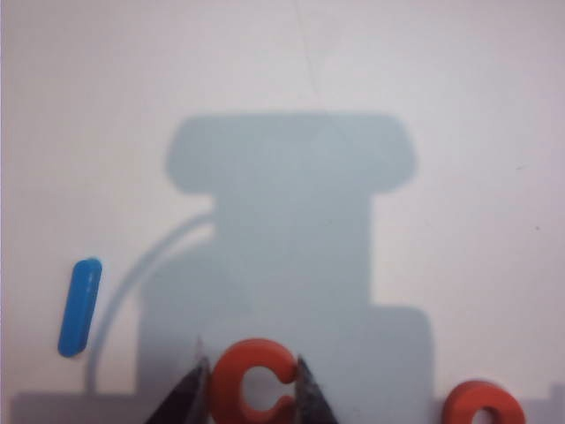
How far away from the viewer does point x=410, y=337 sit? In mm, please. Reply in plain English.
Point x=410, y=337 lies at roughly 132 mm from the camera.
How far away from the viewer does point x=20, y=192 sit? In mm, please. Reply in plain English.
The depth at point x=20, y=192 is 139 mm.
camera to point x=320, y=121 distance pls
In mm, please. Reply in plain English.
The distance from the camera to point x=320, y=121 is 137 mm.
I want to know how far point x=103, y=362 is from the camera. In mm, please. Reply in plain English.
Point x=103, y=362 is at a depth of 135 mm.
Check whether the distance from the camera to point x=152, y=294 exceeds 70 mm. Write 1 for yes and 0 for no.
1
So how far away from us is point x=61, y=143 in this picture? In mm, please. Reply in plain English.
From where the picture was taken, point x=61, y=143 is about 139 mm away.
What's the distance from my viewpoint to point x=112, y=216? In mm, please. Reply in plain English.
From the look of it, point x=112, y=216 is 137 mm from the camera.
